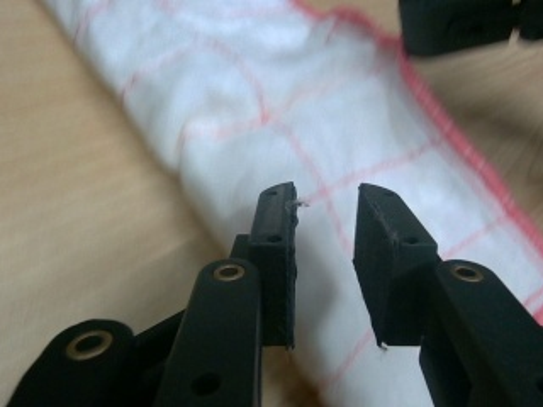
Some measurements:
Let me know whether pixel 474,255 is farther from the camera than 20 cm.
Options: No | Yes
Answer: No
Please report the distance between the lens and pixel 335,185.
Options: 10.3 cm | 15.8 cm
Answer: 15.8 cm
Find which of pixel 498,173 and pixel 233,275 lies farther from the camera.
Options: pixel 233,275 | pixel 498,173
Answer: pixel 498,173
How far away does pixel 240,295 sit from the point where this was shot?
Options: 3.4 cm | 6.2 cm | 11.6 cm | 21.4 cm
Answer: 6.2 cm
